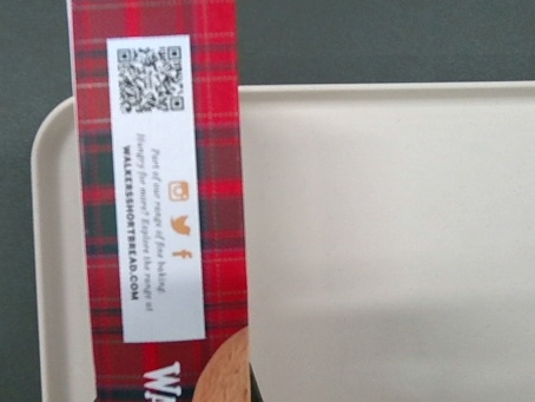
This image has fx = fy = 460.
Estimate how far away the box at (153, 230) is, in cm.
10.3
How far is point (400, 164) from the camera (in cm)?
23.2
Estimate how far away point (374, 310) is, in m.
0.232
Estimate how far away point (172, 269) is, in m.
0.103
